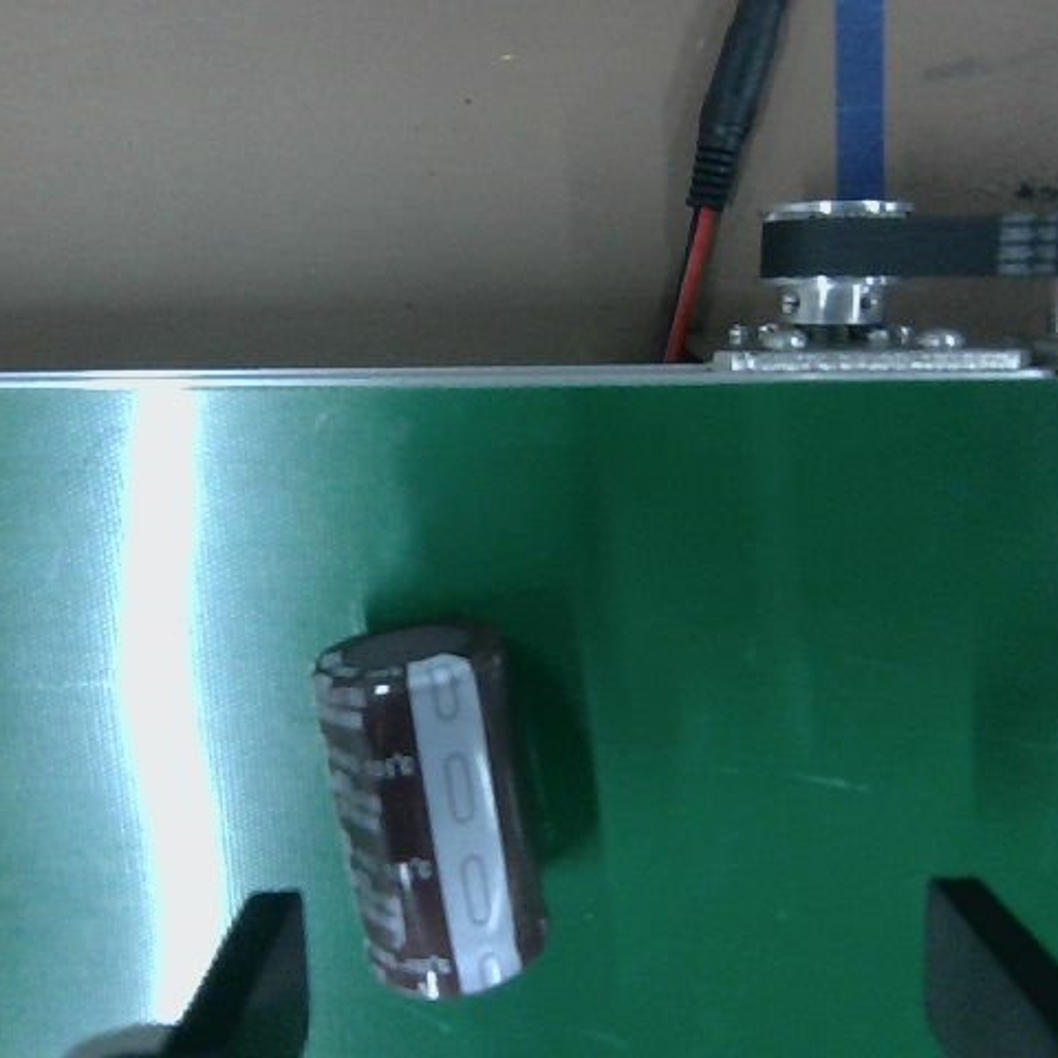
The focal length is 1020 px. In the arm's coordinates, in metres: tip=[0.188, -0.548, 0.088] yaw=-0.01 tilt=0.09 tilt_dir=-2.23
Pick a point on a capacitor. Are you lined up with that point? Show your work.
Capacitor: pixel (411, 699)
Spot straight below the gripper: (607, 852)
Gap right in the image ≈ -0.028 m
Gap up in the image ≈ 0.036 m
Image right, in the arm's axes = (cos(yaw), sin(yaw)) = (cos(-0.01), sin(-0.01)) = (1.000, -0.010)
Image up, in the arm's axes = (-sin(yaw), cos(yaw)) = (0.010, 1.000)
Move = gap right × image right + gap up × image up = -0.028 × (1.000, -0.010) + 0.036 × (0.010, 1.000) = (-0.028, 0.036) m
New position = tip + move = (0.188, -0.548) + (-0.028, 0.036) = (0.160, -0.512) m
Length of the move = √((-0.028)² + 0.036²) = 0.046 m
Lined up (within 0.02 m)? 0.046 ≥ 0.02, so no
